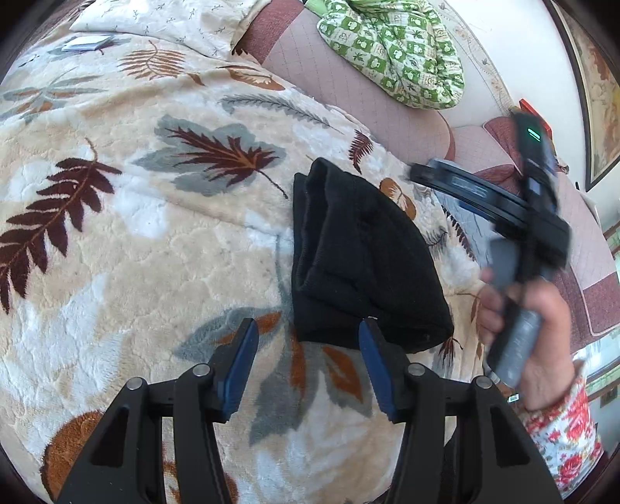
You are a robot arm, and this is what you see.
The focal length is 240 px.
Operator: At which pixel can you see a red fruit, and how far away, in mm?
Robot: Red fruit not found.
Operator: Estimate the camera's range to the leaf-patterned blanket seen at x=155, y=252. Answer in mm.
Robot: 130
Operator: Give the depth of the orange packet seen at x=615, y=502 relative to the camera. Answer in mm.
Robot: Orange packet not visible.
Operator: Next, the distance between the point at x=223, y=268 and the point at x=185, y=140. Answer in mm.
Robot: 139
